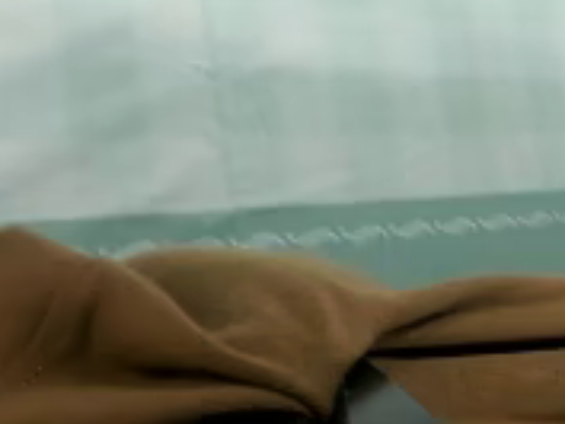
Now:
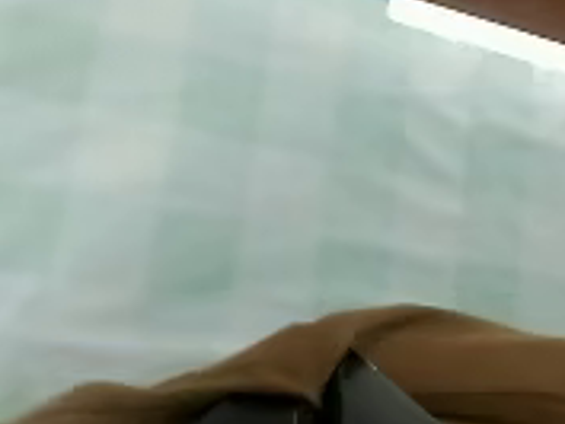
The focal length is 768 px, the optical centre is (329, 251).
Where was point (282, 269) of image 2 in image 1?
out of view
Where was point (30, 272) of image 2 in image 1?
out of view
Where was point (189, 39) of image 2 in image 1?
out of view
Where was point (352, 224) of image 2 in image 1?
out of view
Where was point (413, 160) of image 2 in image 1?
out of view
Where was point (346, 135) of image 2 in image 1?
out of view
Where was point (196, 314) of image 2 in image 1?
out of view
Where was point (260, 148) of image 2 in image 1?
out of view
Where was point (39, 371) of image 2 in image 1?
out of view
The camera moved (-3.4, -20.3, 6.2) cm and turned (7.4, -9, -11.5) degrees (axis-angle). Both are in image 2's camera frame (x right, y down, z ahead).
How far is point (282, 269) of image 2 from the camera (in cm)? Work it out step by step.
Same point in image 1: out of view, so can't triangulate
Estimated depth ≈ 36.9 cm
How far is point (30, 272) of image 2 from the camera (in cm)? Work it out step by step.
Same point in image 1: out of view, so can't triangulate
Estimated depth ≈ 32.6 cm
